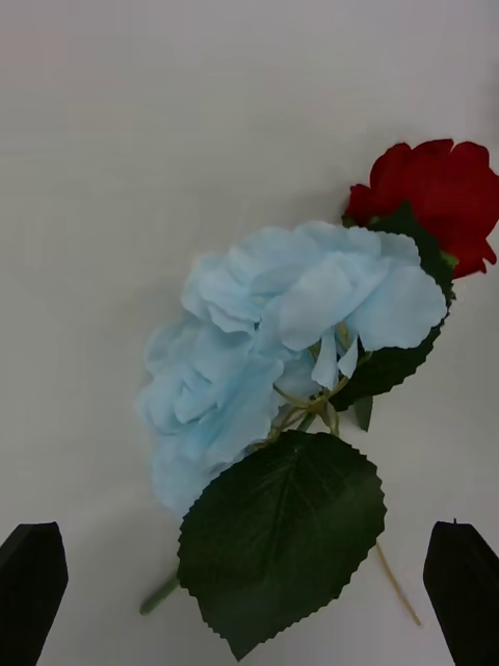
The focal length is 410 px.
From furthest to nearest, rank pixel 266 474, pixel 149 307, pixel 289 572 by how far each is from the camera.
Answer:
pixel 149 307, pixel 266 474, pixel 289 572

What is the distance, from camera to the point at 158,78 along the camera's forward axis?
22.1 cm

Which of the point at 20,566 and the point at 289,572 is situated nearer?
the point at 20,566

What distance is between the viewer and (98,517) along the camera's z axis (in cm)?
21.2

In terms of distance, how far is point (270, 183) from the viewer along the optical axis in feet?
0.806

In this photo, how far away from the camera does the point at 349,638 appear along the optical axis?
0.270 meters

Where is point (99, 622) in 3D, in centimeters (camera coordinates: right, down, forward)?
(-7.8, 15.3, 21.2)

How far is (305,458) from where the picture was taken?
0.190 m

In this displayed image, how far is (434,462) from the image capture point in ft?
0.970

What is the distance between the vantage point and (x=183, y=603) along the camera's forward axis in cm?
22.8

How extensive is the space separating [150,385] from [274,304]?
0.075 m

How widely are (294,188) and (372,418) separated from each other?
159 millimetres

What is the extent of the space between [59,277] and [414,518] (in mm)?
281

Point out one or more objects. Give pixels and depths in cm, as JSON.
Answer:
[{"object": "red flower", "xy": [430, 198], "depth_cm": 21.0}, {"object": "blue flower", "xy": [271, 351], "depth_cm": 17.5}]

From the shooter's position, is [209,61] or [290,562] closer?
[290,562]

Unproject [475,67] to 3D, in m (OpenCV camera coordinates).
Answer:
(0.173, -0.203, 0.307)

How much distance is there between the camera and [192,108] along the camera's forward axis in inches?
8.97

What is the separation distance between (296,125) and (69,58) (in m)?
0.130
